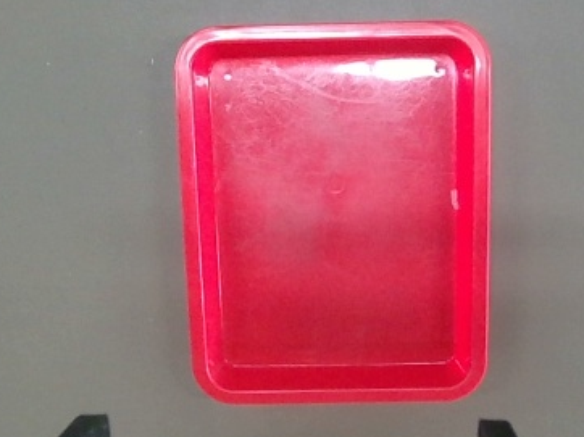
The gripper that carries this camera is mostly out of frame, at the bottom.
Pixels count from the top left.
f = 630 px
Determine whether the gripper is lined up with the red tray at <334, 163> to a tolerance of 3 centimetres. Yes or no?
No
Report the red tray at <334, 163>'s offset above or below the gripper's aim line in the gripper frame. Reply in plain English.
In the gripper's frame, the vertical correction needed to align with the red tray at <334, 163> is 5.1 centimetres up.
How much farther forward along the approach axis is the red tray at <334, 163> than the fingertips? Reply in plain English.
The axial distance from the jaws to the red tray at <334, 163> is 41.0 centimetres.
